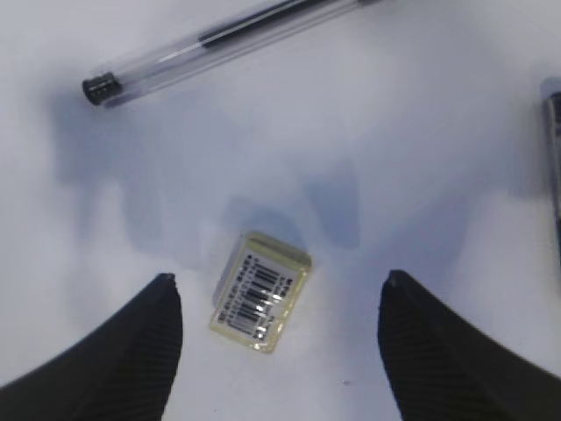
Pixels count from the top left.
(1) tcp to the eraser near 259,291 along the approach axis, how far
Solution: 0.6 cm
